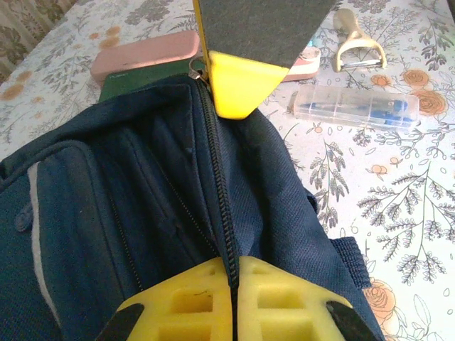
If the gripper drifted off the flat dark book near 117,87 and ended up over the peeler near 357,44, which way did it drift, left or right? Right.
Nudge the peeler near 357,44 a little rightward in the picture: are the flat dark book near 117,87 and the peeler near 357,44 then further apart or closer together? Further apart.
